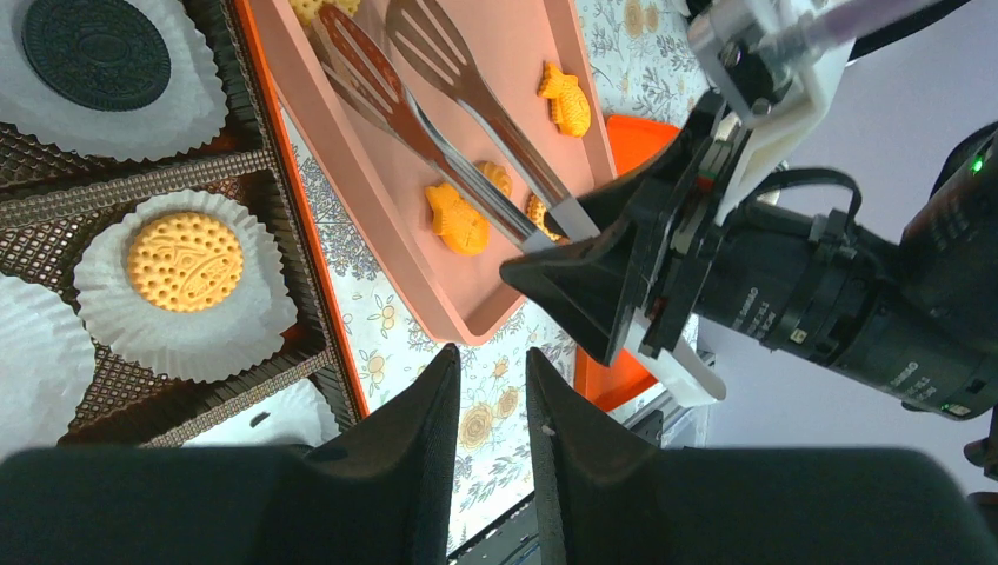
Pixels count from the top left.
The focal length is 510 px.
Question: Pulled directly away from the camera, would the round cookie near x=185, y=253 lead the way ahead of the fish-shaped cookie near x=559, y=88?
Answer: no

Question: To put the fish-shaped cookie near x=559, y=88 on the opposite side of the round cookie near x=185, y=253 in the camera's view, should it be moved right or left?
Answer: left

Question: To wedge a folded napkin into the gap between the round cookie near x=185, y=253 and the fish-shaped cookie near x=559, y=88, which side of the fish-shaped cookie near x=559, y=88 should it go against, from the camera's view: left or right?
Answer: left

